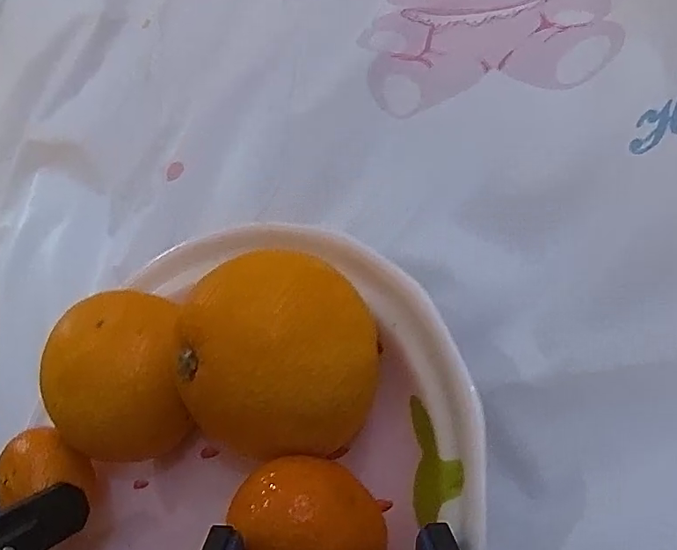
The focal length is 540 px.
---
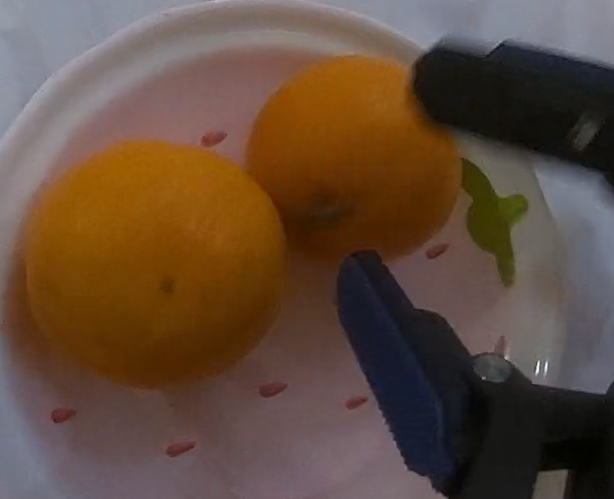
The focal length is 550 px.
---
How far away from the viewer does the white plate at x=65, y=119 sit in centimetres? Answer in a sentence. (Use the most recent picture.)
The estimated depth of the white plate at x=65, y=119 from the camera is 13.4 cm.
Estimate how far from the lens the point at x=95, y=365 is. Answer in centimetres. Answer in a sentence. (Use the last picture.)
The camera sees the point at x=95, y=365 at a depth of 12.6 cm.
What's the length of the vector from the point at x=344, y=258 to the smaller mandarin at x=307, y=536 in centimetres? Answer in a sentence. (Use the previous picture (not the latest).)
The segment joining the point at x=344, y=258 and the smaller mandarin at x=307, y=536 has a length of 8.1 cm.
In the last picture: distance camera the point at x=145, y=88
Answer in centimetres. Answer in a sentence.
The photo places the point at x=145, y=88 at a depth of 14.8 cm.
